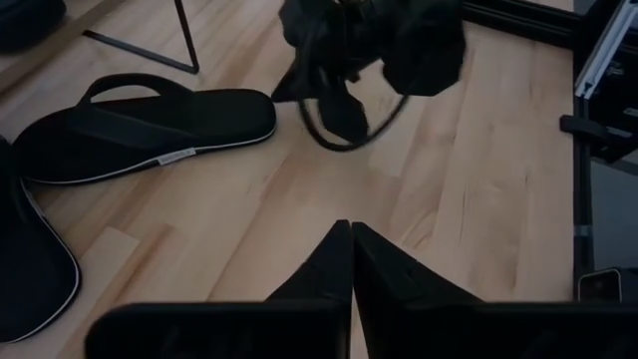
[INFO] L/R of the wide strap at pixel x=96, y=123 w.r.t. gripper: Left.
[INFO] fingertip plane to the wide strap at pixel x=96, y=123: 253 millimeters.
